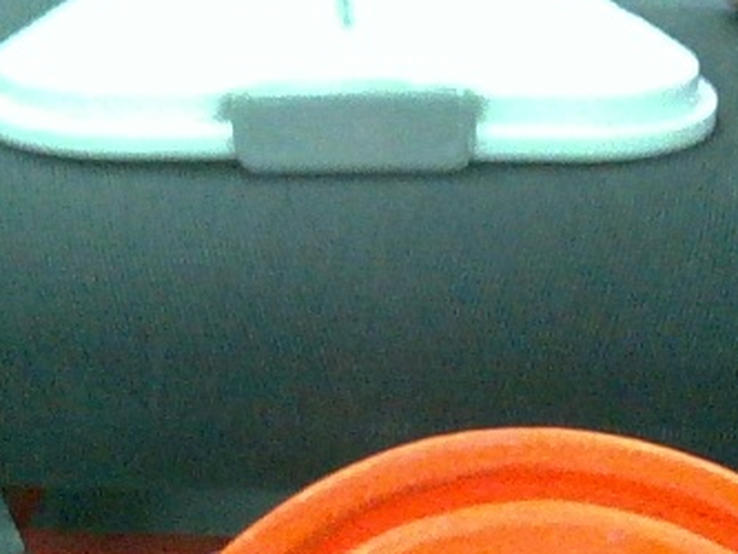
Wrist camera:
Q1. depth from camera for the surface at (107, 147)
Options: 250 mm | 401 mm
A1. 250 mm

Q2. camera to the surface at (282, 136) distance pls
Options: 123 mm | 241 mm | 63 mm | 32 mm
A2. 241 mm

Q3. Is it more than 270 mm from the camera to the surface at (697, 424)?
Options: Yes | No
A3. No

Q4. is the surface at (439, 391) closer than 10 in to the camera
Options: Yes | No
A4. Yes

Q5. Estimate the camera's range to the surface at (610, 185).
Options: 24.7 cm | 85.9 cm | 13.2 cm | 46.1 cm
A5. 24.7 cm

